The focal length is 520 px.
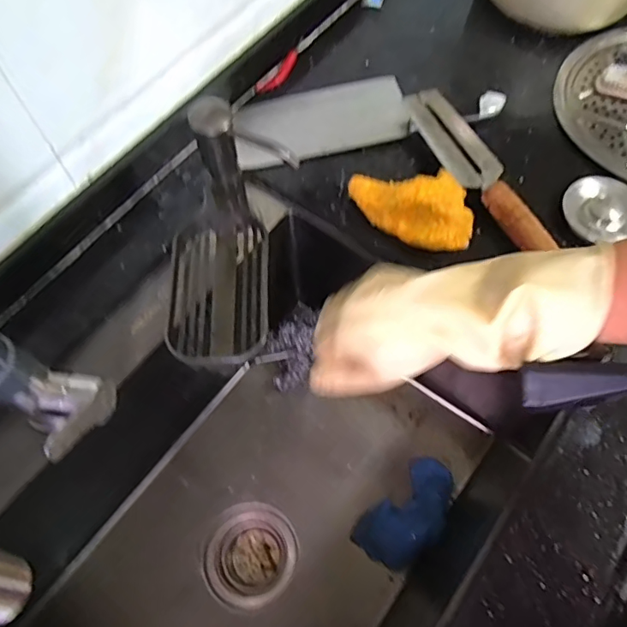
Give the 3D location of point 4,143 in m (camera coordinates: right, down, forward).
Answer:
(-0.267, -0.147, 0.450)

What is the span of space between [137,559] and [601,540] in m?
0.531

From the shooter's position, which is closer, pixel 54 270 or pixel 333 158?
pixel 54 270

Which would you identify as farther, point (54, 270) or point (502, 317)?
point (54, 270)

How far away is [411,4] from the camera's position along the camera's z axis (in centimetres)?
73.7

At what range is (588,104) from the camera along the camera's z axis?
0.636 meters

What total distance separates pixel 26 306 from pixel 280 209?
28.8 cm

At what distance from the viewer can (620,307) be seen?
1.061 ft

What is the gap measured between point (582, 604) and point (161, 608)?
1.599ft

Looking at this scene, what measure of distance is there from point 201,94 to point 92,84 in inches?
6.50

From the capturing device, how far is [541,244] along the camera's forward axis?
0.512 meters

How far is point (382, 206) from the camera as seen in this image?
53.6cm

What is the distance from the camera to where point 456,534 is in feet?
2.098

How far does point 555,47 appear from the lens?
0.679 metres

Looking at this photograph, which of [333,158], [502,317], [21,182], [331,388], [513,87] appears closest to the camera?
[502,317]

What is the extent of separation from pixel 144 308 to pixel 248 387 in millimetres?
204

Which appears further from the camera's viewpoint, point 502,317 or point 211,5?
point 211,5

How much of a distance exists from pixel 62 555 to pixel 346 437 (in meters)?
0.365

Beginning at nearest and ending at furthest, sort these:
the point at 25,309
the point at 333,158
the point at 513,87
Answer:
the point at 25,309, the point at 333,158, the point at 513,87

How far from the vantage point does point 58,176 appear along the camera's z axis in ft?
1.673

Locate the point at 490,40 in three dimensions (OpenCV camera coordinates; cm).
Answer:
(23.8, -36.8, 70.2)

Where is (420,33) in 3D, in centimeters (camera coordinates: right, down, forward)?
(14.5, -37.7, 70.3)

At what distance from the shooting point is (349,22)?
0.722m
